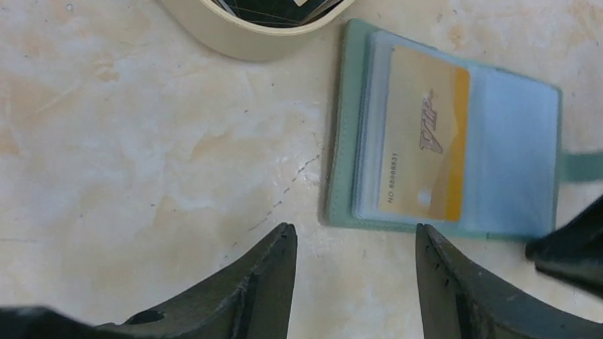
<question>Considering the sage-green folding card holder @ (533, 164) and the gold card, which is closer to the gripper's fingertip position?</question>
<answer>The gold card.</answer>
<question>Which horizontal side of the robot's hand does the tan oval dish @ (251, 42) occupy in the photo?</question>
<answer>Left.</answer>
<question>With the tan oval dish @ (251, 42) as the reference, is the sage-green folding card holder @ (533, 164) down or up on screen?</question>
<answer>Down.</answer>
